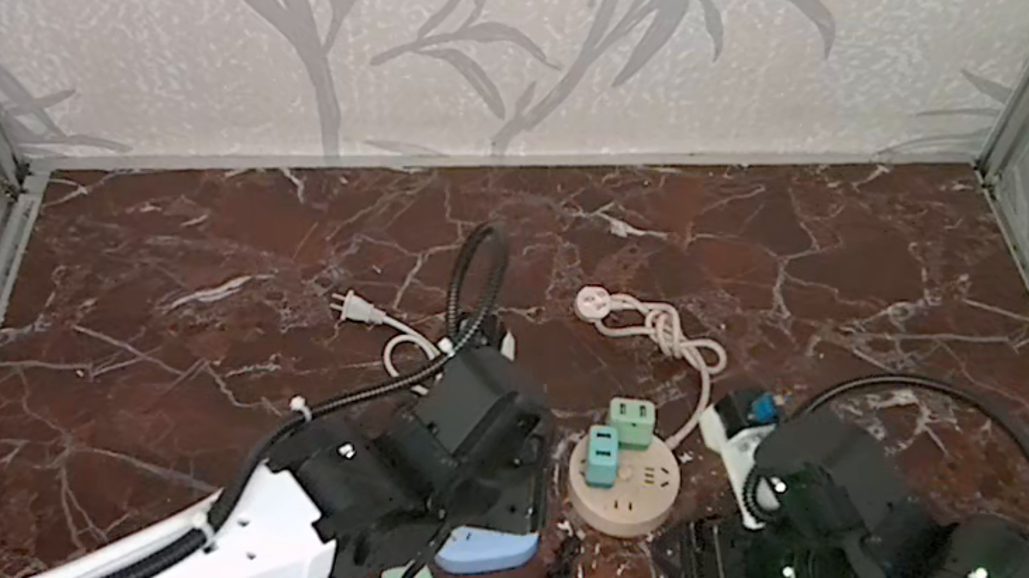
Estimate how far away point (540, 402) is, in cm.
61.0
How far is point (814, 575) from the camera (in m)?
0.632
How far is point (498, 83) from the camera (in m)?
1.202
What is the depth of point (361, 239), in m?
1.170
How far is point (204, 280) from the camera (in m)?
1.132
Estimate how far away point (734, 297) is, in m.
1.124
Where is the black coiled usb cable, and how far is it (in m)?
(565, 573), 0.907 m
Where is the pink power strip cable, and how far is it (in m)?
(617, 317), 1.096 m
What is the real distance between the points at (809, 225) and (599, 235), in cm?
24.1
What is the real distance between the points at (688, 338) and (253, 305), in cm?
46.0
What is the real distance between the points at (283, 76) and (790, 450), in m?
0.774
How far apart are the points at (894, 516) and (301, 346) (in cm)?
64.5
